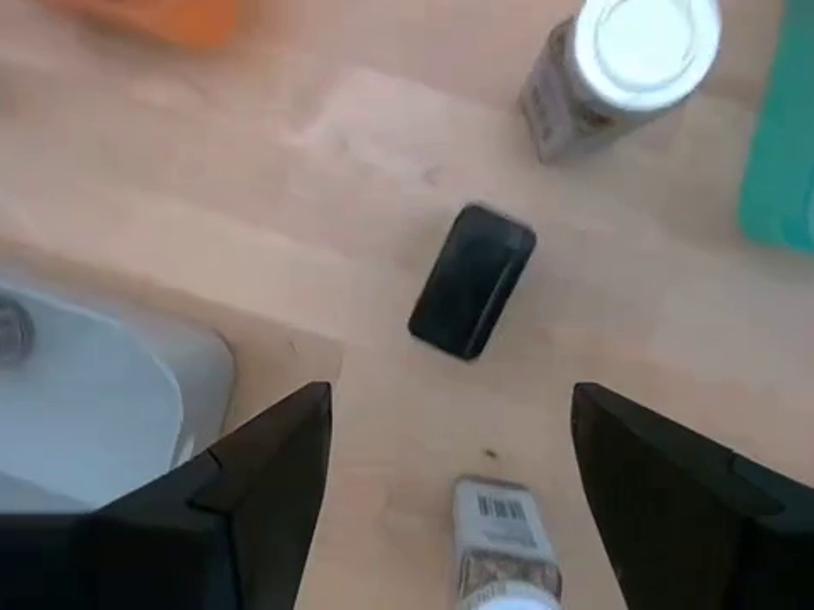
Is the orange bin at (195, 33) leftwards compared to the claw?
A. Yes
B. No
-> A.
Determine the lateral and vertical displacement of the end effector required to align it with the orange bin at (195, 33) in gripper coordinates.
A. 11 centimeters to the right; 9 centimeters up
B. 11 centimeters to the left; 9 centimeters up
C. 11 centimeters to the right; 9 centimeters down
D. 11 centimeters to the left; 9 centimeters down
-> B.
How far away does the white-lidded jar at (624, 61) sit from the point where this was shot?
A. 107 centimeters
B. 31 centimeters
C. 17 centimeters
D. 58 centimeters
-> C.
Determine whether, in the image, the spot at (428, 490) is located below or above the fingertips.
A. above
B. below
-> B.
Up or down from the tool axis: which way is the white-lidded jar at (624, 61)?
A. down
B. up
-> B.
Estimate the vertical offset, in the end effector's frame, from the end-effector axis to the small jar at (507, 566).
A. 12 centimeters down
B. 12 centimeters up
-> A.
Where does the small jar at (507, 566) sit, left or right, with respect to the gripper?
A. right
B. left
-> A.
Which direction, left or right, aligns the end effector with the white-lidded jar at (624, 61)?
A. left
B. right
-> B.
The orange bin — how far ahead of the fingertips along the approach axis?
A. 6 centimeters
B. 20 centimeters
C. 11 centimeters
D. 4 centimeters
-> B.
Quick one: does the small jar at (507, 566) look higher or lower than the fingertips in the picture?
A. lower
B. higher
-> A.
